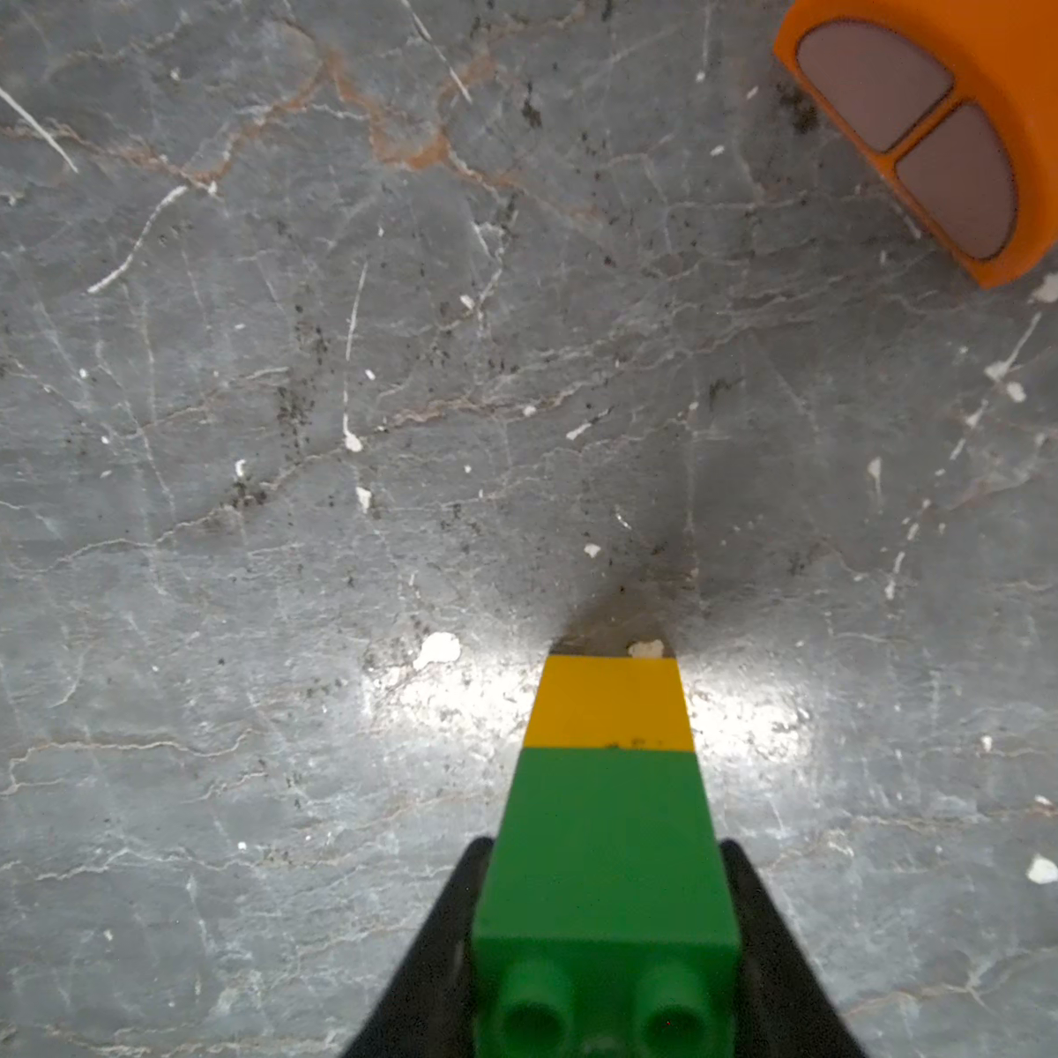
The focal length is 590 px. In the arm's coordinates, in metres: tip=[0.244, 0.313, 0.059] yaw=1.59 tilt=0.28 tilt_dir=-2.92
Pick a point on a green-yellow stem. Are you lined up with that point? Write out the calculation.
Green-yellow stem: pixel (611, 733)
Spot straight below the gripper: (612, 868)
Offset right in the picture ≈ -0.001 m
Offset up in the picture ≈ 0.012 m
Picture right, in the arm's axes = (cos(yaw), sin(yaw)) = (cos(1.59), sin(1.59)) = (-0.019, 1.000)
Picture up, in the arm's axes = (-sin(yaw), cos(yaw)) = (-1.000, -0.019)
Move = offset right × picture right + offset up × picture up = -0.001 × (-0.019, 1.000) + 0.012 × (-1.000, -0.019) = (-0.012, -0.001) m
New position = tip + move = (0.244, 0.313) + (-0.012, -0.001) = (0.232, 0.312) m
Distance to move = √((-0.012)² + (-0.001)²) = 0.012 m
Lined up (within 0.02 m)? 0.012 < 0.02, so yes
